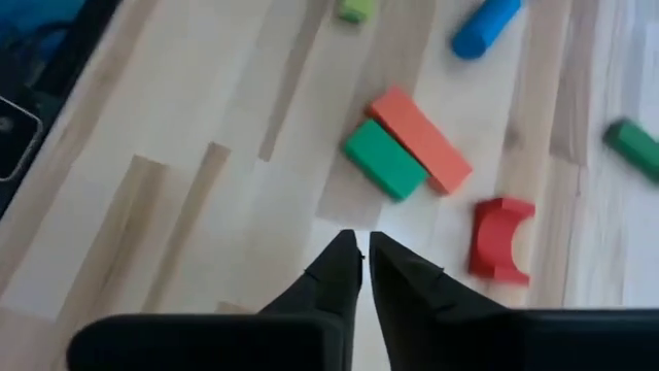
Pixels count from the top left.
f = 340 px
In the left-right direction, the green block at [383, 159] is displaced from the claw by 1.0in right.
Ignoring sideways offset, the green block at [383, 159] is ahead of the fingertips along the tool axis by 5.5in.
